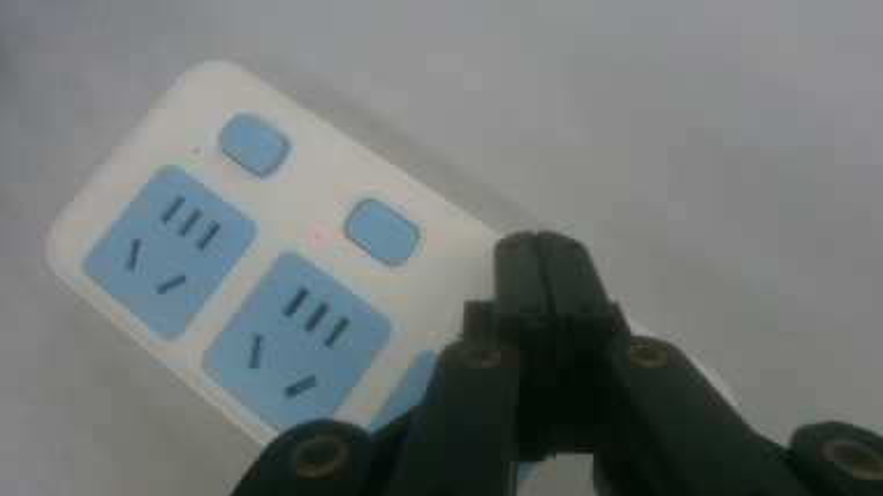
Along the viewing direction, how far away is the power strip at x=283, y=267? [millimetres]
122 millimetres
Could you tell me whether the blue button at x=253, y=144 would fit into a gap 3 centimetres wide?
yes
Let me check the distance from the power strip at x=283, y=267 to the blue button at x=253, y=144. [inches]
1.3 inches
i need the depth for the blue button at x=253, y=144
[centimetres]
12.9 centimetres
